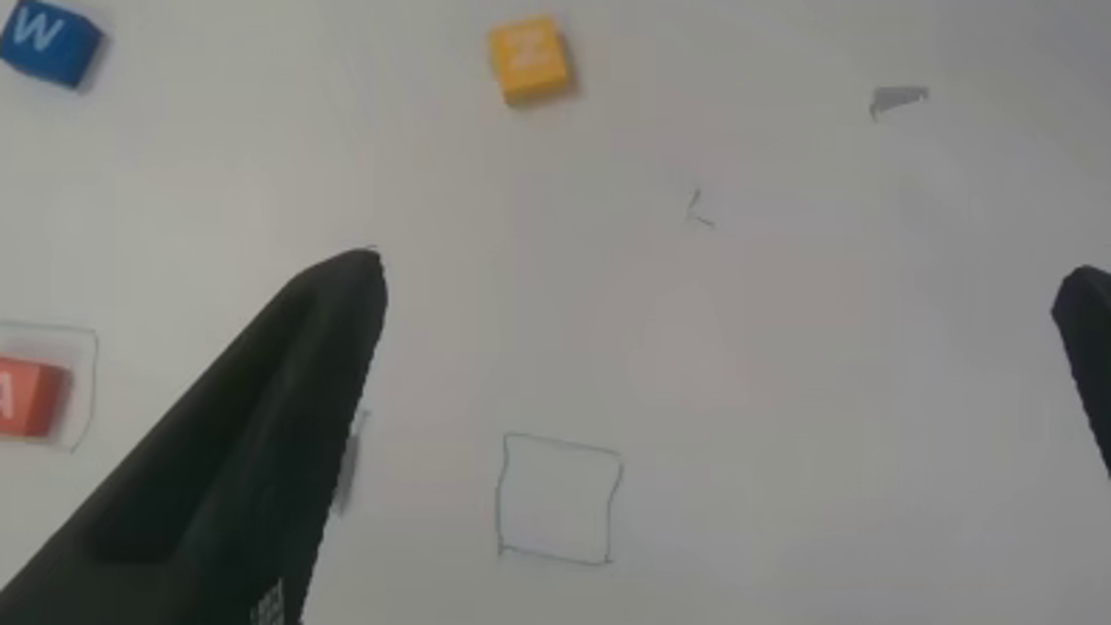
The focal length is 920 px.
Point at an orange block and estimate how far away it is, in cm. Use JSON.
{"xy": [9, 398], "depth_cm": 36.1}
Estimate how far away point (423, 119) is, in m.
0.403
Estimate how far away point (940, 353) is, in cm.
39.8
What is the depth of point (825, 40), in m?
0.418
